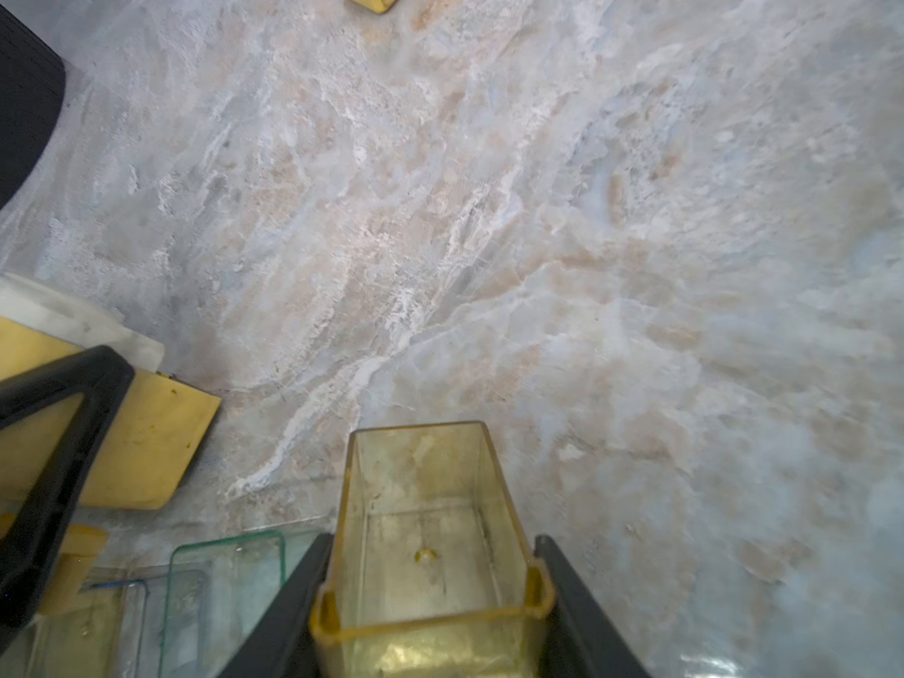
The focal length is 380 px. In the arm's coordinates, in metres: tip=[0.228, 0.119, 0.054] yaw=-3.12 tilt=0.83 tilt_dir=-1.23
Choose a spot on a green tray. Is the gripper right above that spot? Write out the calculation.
Green tray: pixel (225, 569)
Where the gripper would land: (485, 532)
Offset right in the picture ≈ -0.113 m
Offset up in the picture ≈ -0.020 m
Picture right, in the arm's axes = (cos(yaw), sin(yaw)) = (cos(-3.12), sin(-3.12)) = (-1.000, -0.022)
Picture up, in the arm's axes = (-sin(yaw), cos(yaw)) = (0.022, -1.000)
Move = offset right × picture right + offset up × picture up = -0.113 × (-1.000, -0.022) + (-0.020) × (0.022, -1.000) = (0.113, 0.022) m
New position = tip + move = (0.228, 0.119) + (0.113, 0.022) = (0.341, 0.141) m
Length of the move = √(0.113² + 0.022²) = 0.115 m
Lined up (within 0.02 m)? 0.115 ≥ 0.02, so no
